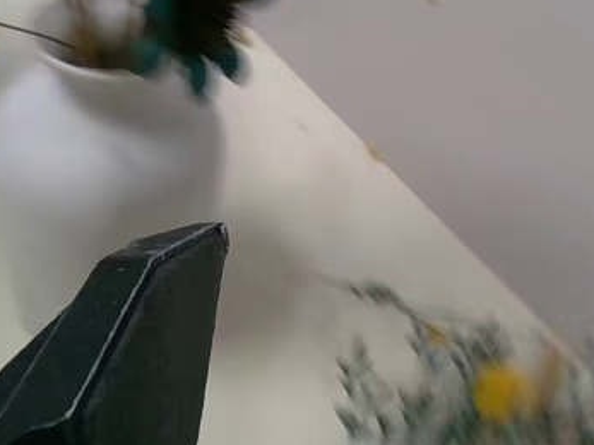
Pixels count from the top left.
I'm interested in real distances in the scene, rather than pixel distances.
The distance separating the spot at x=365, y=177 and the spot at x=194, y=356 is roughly 32.3 cm.
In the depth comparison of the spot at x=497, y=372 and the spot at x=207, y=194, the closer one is the spot at x=207, y=194.
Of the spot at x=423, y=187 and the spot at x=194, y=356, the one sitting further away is the spot at x=423, y=187.
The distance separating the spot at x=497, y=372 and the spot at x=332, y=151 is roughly 16.5 cm.
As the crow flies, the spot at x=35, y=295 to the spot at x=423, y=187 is 22.4 cm.
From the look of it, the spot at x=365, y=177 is 40.5 cm from the camera.
